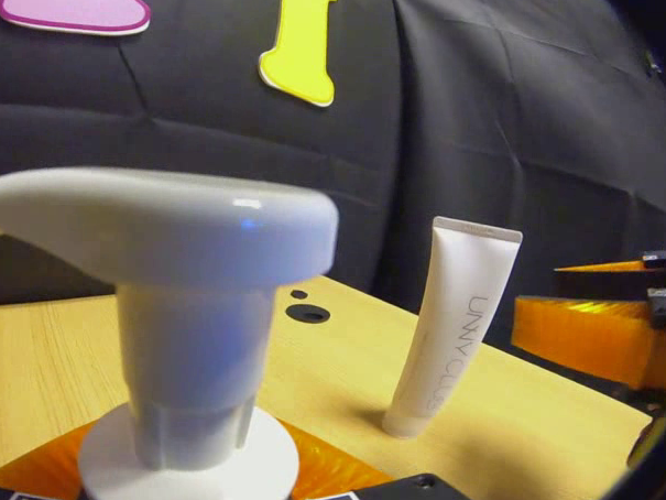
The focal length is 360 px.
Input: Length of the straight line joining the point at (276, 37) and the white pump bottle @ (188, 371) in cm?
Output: 49.7
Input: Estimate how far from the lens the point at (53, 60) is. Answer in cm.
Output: 19.9
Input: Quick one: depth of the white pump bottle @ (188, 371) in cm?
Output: 5.4
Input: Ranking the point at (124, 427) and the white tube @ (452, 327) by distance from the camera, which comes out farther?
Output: white tube @ (452, 327)
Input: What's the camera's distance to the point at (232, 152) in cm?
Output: 38.8
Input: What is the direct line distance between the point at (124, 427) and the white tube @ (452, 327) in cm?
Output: 20.4
